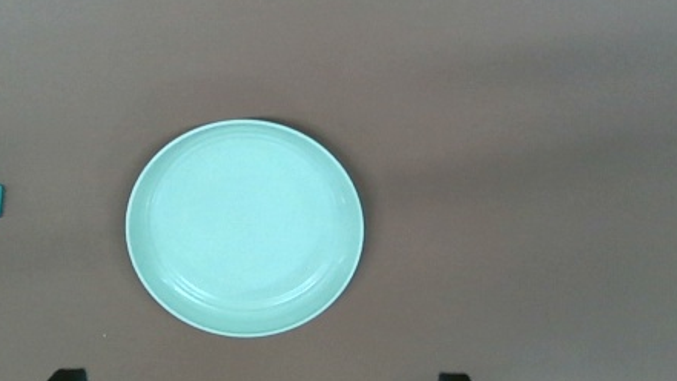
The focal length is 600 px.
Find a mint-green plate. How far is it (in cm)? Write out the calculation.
Pixel: (243, 228)
Edges: (126, 228), (364, 228)
Size in the image = 364 − 126 = 238 px
Real size ≈ 19.9 cm
Depth = focal length × real size / size in the image = 600 × 19.9 / 238 = 50.2 cm
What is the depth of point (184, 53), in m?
0.474
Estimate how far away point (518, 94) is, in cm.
49.6
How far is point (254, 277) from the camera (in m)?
0.534
